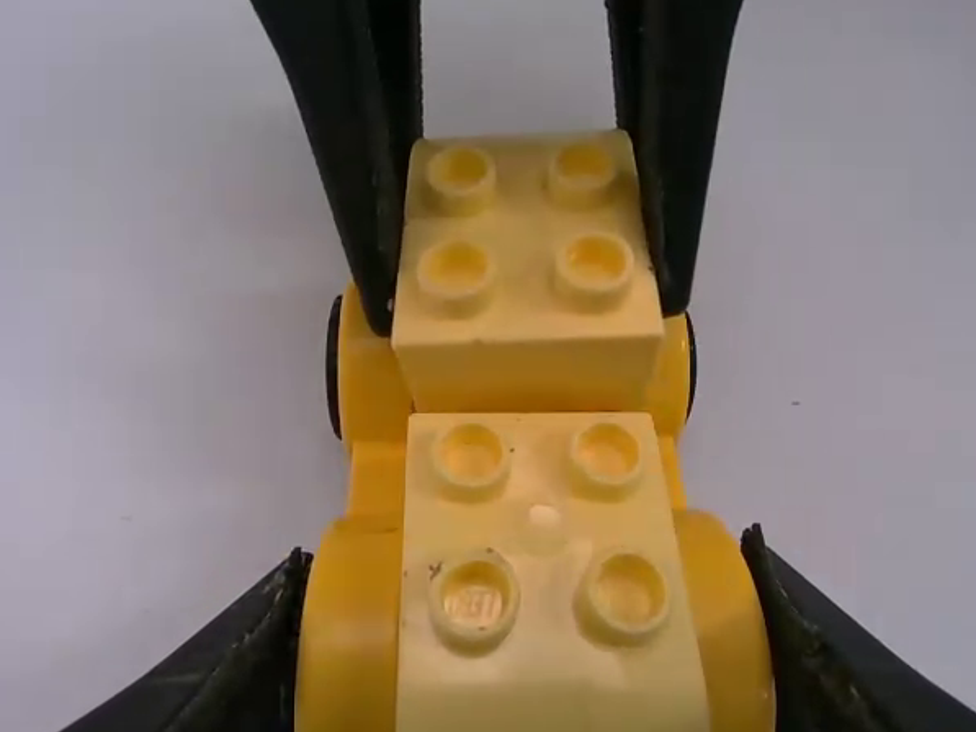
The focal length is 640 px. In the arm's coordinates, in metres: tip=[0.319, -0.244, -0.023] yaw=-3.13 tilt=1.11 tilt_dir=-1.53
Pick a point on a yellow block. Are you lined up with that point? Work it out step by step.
Yellow block: at (546, 624)
Spot straight below the gripper: (507, 588)
Offset right in the picture ≈ 0.006 m
Offset up in the picture ≈ -0.012 m
Picture right, in the arm's axes = (cos(yaw), sin(yaw)) = (cos(-3.13), sin(-3.13)) = (-1.000, -0.012)
Picture up, in the arm's axes = (-sin(yaw), cos(yaw)) = (0.012, -1.000)
Move = offset right × picture right + offset up × picture up = 0.006 × (-1.000, -0.012) + (-0.012) × (0.012, -1.000) = (-0.006, 0.012) m
Target = tip + move = (0.319, -0.244) + (-0.006, 0.012) = (0.313, -0.232) m
Length of the move = √((-0.006)² + 0.012²) = 0.013 m
Lined up (within 0.02 m)? 0.013 < 0.02, so yes
